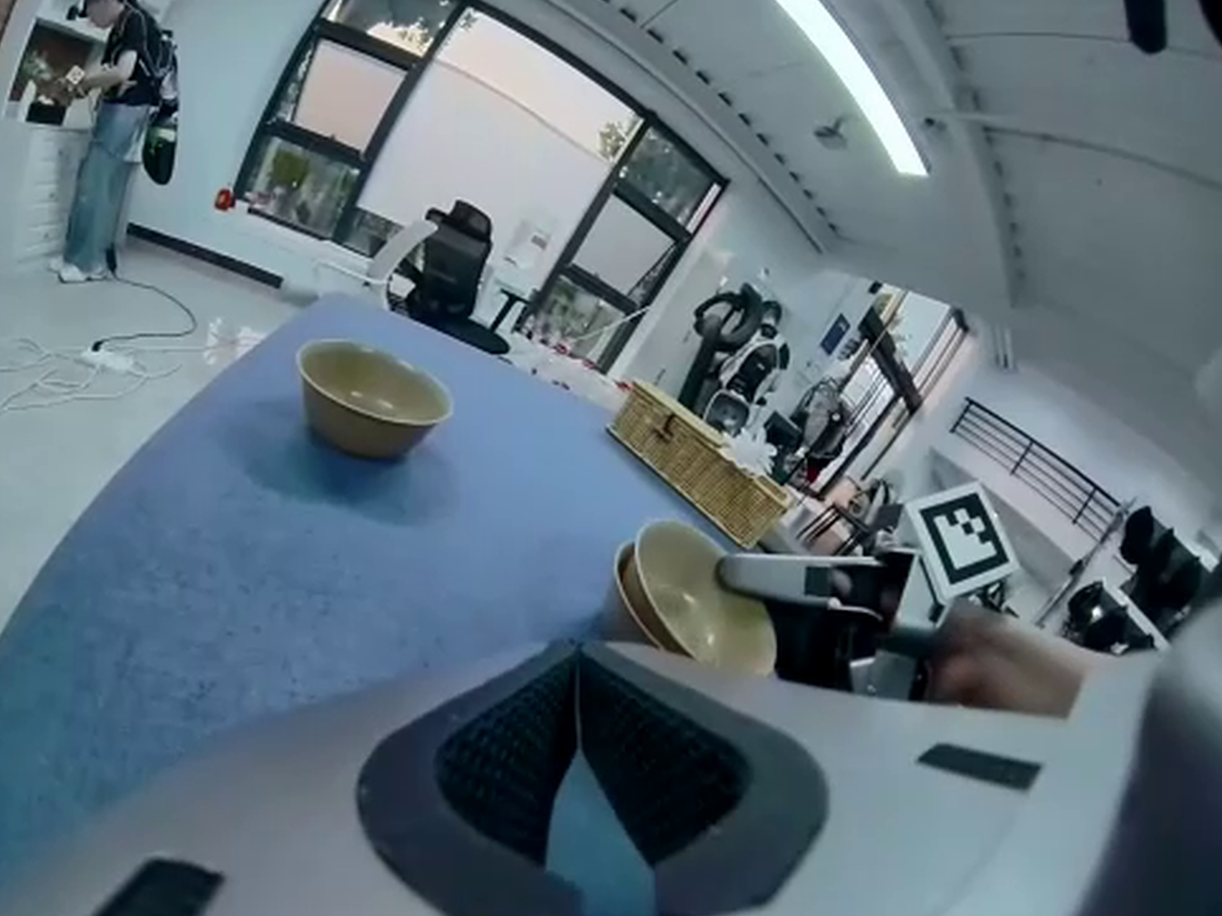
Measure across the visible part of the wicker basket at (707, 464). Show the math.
Actual size ≈ 30.5 cm
Edges: (626, 398), (773, 526)
Apparent size = √((773 − 626)² + (526 − 398)²) = 195 px
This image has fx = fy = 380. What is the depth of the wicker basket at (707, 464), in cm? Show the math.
Distance from the camera = focal length × actual size ÷ apparent size = 380 × 30.5 ÷ 195 = 59.4 cm
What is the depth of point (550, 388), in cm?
69.6
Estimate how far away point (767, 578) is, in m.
0.233
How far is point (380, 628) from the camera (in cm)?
16.3
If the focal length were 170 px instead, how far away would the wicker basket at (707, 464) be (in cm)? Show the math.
Distance from the camera = focal length × actual size ÷ apparent size = 170 × 30.5 ÷ 195 = 26.6 cm
